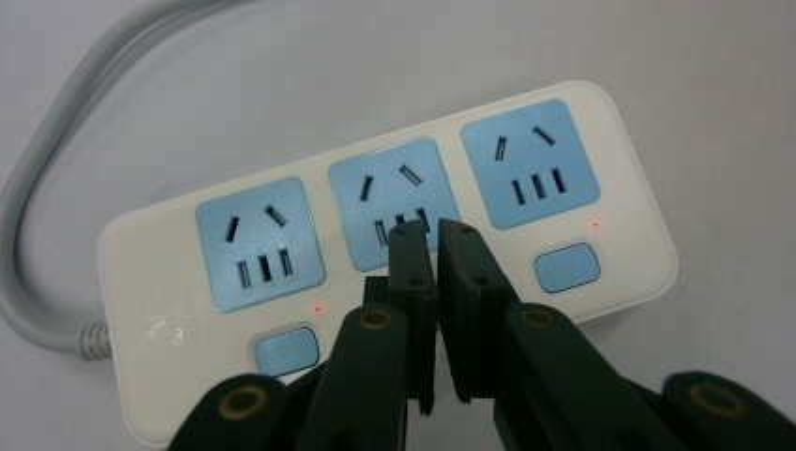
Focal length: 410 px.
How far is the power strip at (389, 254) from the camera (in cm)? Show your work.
Real size ≈ 16.2 cm
Opposite edges: (113, 337), (644, 179)
Size in pixels = √((644 - 113)² + (337 - 179)²) = 554 px
Depth = focal length · real size / size in pixels = 410 · 16.2 / 554 = 12.0 cm
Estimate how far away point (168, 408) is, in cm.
11.4
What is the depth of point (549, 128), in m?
0.12
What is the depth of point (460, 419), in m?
0.14
